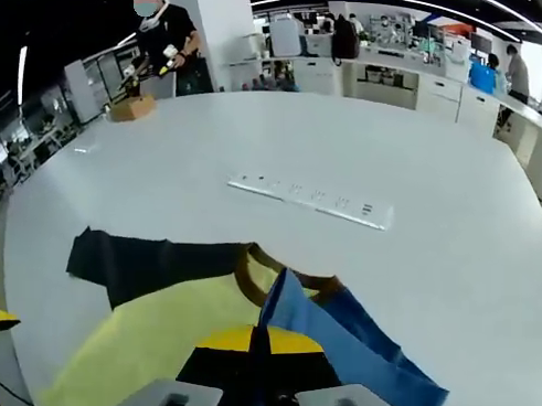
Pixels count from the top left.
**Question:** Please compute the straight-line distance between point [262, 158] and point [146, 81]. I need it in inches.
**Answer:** 50.6 in.

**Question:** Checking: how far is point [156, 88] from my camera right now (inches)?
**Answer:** 48.3 in.

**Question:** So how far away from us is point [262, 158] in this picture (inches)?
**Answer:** 19.8 in.

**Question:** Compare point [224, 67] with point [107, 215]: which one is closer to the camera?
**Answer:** Point [107, 215].

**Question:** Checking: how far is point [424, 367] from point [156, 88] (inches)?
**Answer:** 65.2 in.

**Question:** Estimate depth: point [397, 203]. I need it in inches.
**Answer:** 14.0 in.

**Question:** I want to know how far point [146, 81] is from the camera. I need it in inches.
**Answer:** 48.3 in.

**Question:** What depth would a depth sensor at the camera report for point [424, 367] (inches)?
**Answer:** 6.4 in.

